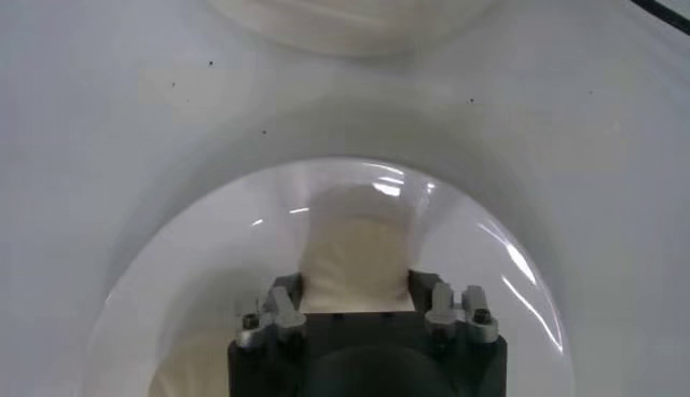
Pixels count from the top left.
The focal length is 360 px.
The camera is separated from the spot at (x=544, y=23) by 27.1 centimetres.
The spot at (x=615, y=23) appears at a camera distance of 27.6 centimetres.
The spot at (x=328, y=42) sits 24.7 centimetres from the camera.
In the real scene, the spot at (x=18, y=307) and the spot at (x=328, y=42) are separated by 27.4 centimetres, point to point.
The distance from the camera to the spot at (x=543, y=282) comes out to 24.5 centimetres.
